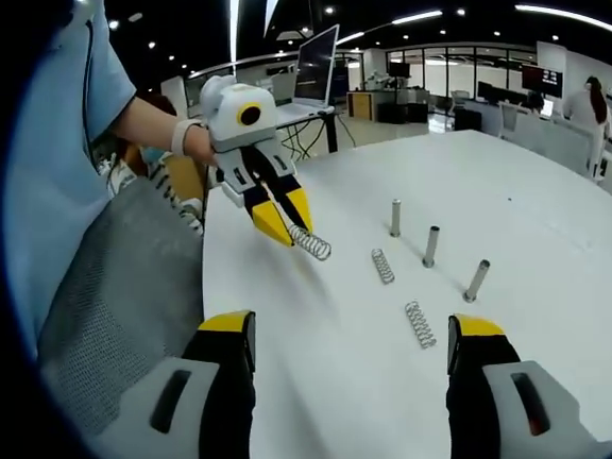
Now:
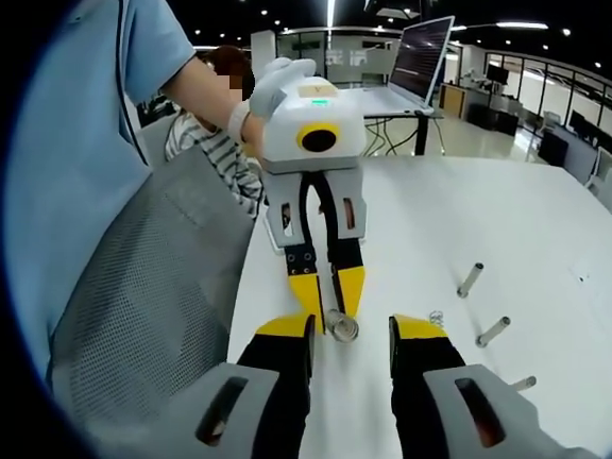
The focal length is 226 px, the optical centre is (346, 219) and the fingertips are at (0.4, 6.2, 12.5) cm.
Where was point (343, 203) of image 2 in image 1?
[274, 158]
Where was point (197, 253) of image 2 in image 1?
[159, 264]
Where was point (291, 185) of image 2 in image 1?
[235, 157]
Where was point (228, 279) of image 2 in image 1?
[191, 286]
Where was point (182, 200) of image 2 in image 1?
[139, 220]
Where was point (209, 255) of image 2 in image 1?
[170, 266]
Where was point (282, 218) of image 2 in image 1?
[236, 178]
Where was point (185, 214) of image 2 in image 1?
[144, 232]
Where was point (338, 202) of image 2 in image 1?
[270, 158]
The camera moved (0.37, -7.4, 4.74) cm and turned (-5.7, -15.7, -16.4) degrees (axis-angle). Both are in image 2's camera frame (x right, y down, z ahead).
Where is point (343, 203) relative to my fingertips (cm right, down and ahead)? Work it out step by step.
Same point in image 1: (274, 158)
Lens distortion: too large to triangulate
Estimated depth ≈ 17.9 cm
Right of the camera = (x − centre x) × depth / focal length = (343 − 346) × 17.9 / 226 = -0.2 cm
Down from the camera = (y − centre y) × depth / focal length = (203 − 219) × 17.9 / 226 = -1.3 cm
From the fingertips = (right, down, depth) − fingertips = (-0.2, -1.3, 17.9) − (0.4, 6.2, 12.5) = (-0.6, -7.5, 5.4) cm
Between the fingers? no
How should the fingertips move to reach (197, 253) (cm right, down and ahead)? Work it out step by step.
Same point in image 1: (159, 264)
Lens distortion: too large to triangulate
Estimated depth ≈ 24.8 cm
Right of the camera ≈ -19.8 cm
Down from the camera ≈ 4.5 cm
From the fingertips = (right, down, depth) − fingertips = (-19.8, 4.5, 24.8) − (0.4, 6.2, 12.5) = (-20.2, -1.7, 12.3) cm
Between the fingers? no
